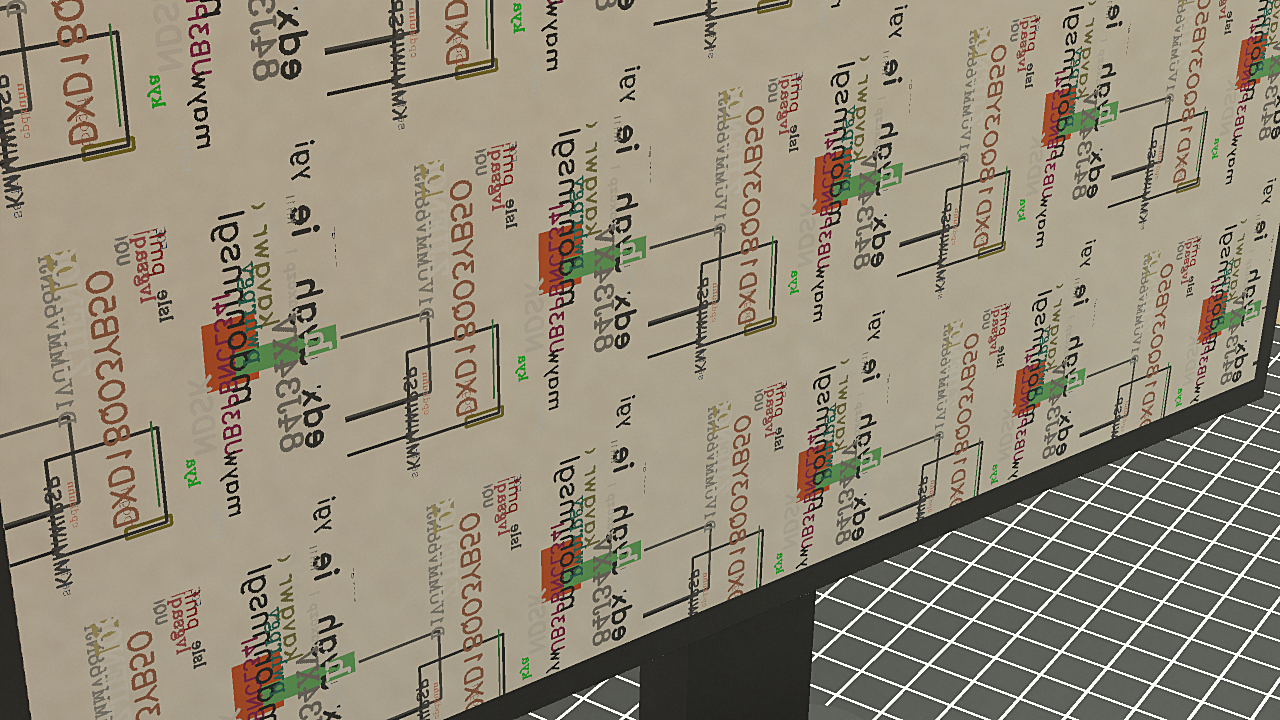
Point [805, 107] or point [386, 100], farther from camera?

point [805, 107]

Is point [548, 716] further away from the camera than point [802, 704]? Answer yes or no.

yes

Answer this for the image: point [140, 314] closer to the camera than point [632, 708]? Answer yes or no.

yes

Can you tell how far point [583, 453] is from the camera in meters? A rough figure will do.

0.59 metres

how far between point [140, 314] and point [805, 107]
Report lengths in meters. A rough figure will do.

0.21 metres

